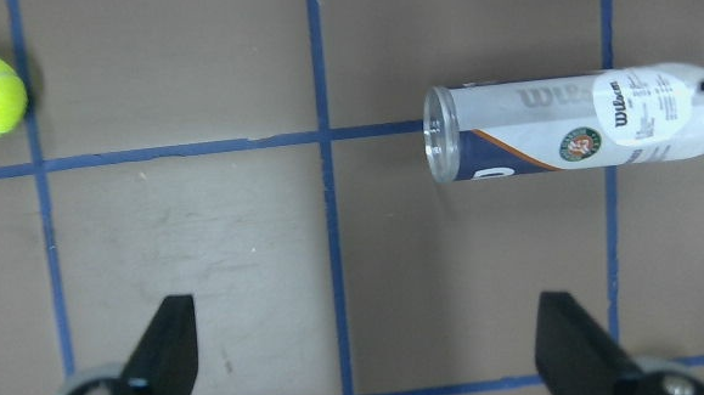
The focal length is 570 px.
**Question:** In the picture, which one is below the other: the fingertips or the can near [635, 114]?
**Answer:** the fingertips

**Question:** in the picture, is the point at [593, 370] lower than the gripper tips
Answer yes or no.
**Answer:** yes

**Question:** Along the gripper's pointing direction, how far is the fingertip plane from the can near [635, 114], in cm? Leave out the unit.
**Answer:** 26.0

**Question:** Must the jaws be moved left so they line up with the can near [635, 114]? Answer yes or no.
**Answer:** no

